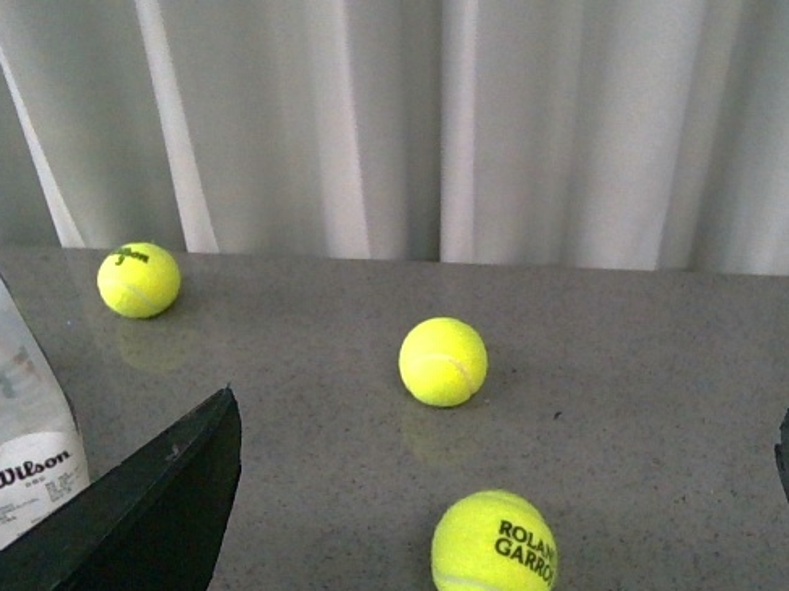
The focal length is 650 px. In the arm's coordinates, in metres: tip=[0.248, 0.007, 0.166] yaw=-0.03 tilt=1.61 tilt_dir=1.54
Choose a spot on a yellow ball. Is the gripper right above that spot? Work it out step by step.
Yellow ball: at (494, 549)
Spot straight below the gripper: below the image
Gap right in the image ≈ 0.010 m
Gap up in the image ≈ 0.136 m
Image right, in the arm's axes = (cos(yaw), sin(yaw)) = (cos(-0.03), sin(-0.03)) = (1.000, -0.030)
Image up, in the arm's axes = (-sin(yaw), cos(yaw)) = (0.030, 1.000)
Move = gap right × image right + gap up × image up = 0.010 × (1.000, -0.030) + 0.136 × (0.030, 1.000) = (0.014, 0.136) m
Goal = tip + move = (0.248, 0.007) + (0.014, 0.136) = (0.262, 0.143) m
Distance to move = √(0.014² + 0.136²) = 0.137 m
Lined up (within 0.02 m)? 0.137 ≥ 0.02, so no
